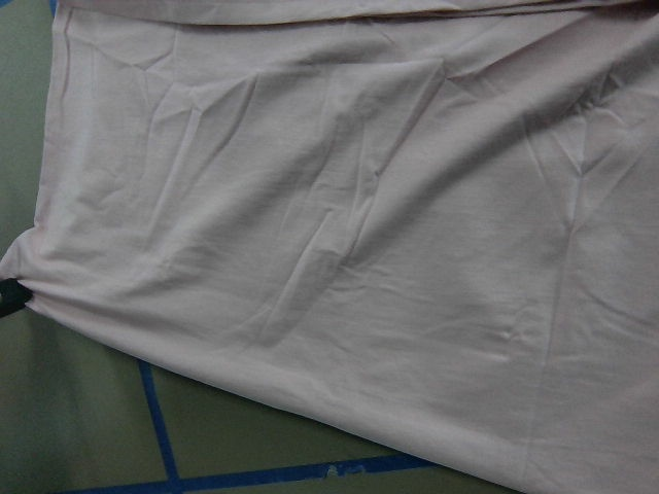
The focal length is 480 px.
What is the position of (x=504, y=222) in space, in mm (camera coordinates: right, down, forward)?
(98, -13, 271)

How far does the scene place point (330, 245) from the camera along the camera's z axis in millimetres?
300

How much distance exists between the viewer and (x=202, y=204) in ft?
1.06

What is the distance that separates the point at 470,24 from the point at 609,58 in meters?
0.08

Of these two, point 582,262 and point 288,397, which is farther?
point 288,397

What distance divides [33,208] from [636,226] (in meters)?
0.41

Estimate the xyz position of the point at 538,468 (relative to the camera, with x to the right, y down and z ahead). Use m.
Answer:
(0.118, 0.128, 0.271)

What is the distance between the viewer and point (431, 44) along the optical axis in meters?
0.28

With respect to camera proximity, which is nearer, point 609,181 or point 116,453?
point 609,181

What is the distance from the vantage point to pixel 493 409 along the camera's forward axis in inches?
10.92

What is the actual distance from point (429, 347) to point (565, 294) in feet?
0.27

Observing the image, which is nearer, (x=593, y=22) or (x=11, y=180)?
(x=593, y=22)

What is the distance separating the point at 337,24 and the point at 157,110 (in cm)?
13.6

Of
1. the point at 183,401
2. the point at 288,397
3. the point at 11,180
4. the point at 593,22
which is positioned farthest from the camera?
the point at 11,180

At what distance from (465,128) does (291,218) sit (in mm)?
119

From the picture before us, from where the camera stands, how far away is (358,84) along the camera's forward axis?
290 millimetres

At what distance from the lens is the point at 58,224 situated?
0.36 metres

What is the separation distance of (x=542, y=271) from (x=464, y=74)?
12.0 cm

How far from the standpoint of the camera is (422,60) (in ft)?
0.91

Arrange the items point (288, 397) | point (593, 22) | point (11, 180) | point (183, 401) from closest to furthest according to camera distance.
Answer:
point (593, 22) < point (288, 397) < point (183, 401) < point (11, 180)

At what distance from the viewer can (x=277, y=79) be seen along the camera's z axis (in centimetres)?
30.2

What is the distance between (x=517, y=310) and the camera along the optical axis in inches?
10.67

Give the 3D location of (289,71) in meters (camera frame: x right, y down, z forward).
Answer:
(-0.026, -0.110, 0.301)
